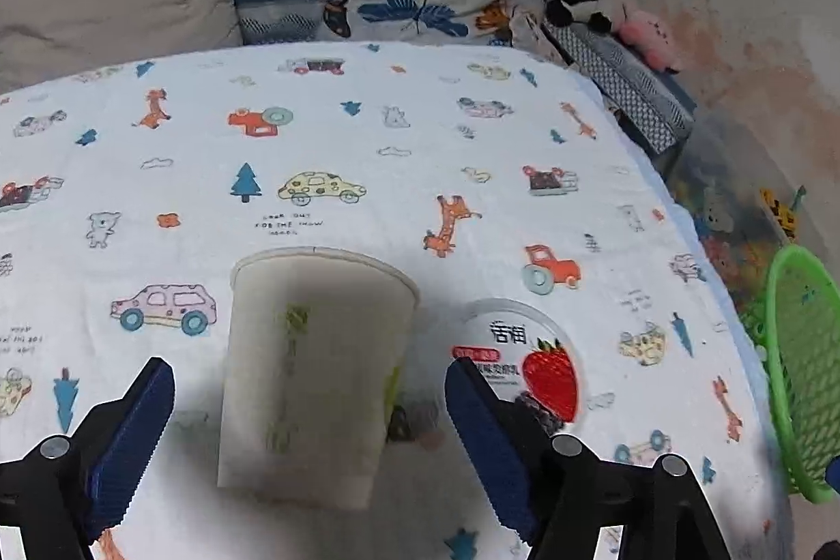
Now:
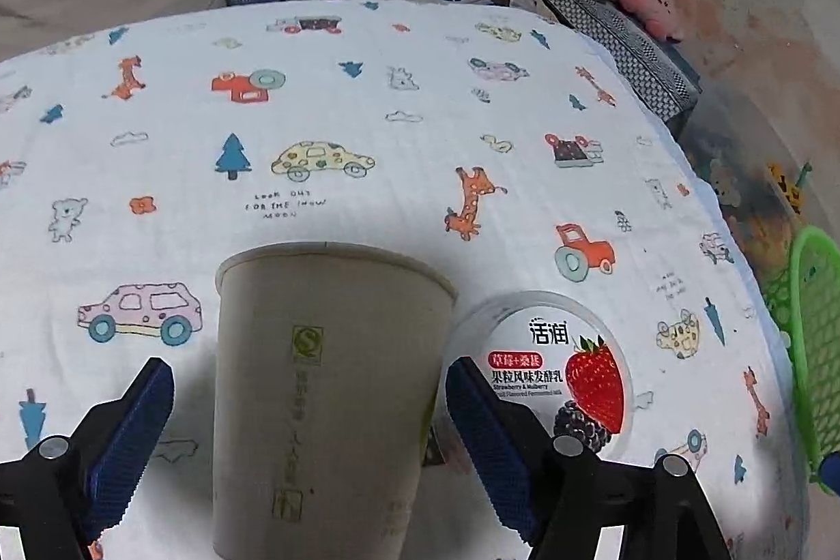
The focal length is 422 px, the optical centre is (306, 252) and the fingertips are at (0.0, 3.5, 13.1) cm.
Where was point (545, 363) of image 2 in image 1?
[503, 358]
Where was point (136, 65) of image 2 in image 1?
[162, 98]
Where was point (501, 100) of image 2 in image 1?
[484, 136]
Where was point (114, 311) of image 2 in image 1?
[142, 305]
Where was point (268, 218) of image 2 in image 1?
[274, 235]
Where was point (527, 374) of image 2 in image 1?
[486, 366]
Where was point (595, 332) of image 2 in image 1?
[553, 336]
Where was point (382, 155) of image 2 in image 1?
[373, 184]
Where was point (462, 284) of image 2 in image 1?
[435, 293]
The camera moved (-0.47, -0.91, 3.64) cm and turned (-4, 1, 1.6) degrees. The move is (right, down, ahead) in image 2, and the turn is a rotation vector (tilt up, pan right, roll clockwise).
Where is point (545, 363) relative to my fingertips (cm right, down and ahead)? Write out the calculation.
In image 1: (503, 358)
Lens distortion: too large to triangulate
Depth by eye ≈ 13.9 cm
Right of the camera ≈ 9.2 cm
Down from the camera ≈ 4.3 cm
From the fingertips = (right, down, depth) − fingertips = (9.2, 4.3, 13.9) − (0.0, 3.5, 13.1) = (9.2, 0.8, 0.8) cm
Would closing now pinch that exact spot? no
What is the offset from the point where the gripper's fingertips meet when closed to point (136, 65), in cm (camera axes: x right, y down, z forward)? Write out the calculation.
In image 1: (162, 98)
Lens distortion: too large to triangulate
Depth by eye ≈ 25.3 cm
Right of the camera ≈ -11.7 cm
Down from the camera ≈ -12.9 cm
From the fingertips = (right, down, depth) − fingertips = (-11.7, -12.9, 25.3) − (0.0, 3.5, 13.1) = (-11.7, -16.4, 12.2) cm
Would closing now pinch that exact spot? no
